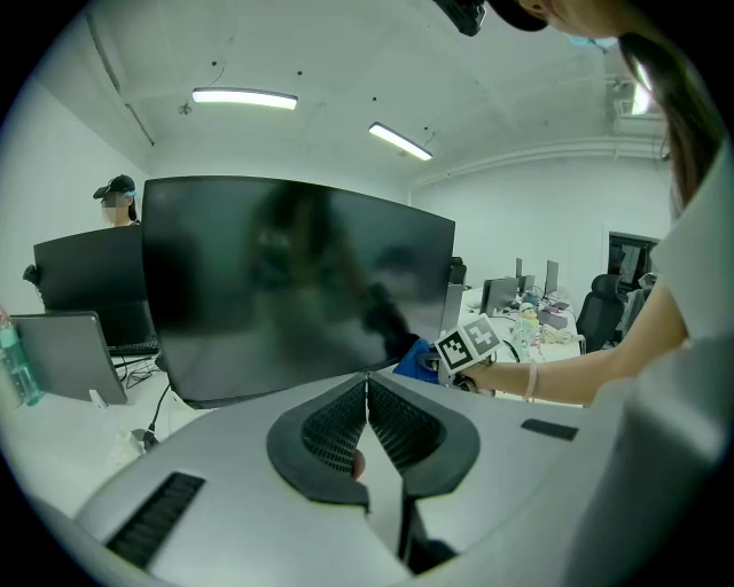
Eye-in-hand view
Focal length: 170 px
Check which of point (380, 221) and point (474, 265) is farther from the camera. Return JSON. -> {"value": "point (474, 265)"}
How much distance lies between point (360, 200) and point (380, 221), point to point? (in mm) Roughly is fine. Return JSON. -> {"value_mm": 52}
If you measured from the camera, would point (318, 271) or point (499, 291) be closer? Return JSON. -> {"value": "point (318, 271)"}
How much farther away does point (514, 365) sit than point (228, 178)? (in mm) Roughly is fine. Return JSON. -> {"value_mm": 63}
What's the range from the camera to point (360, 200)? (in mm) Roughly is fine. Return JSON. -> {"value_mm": 269}
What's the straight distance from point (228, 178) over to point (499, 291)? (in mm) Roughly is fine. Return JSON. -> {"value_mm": 1381}
